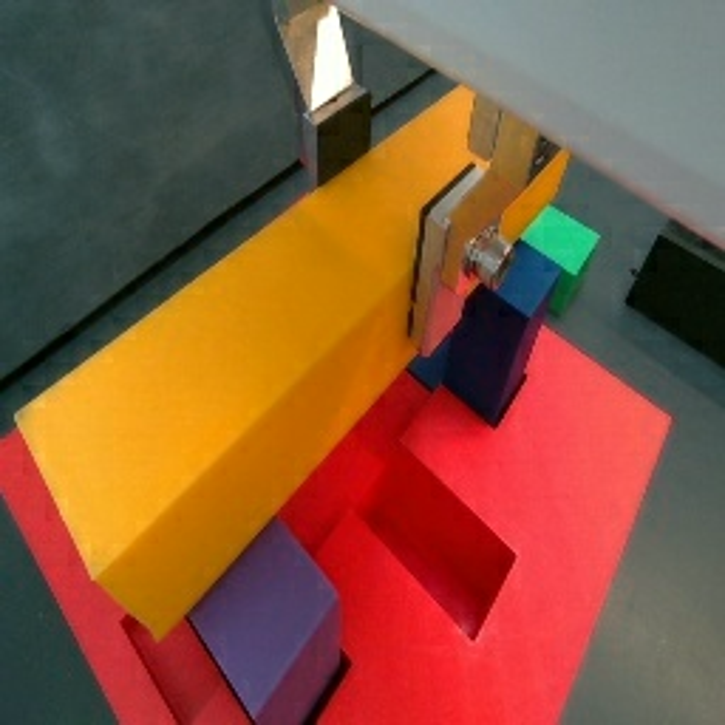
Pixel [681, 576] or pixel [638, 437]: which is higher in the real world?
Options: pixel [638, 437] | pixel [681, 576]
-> pixel [638, 437]
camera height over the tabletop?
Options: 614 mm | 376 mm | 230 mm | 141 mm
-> 230 mm
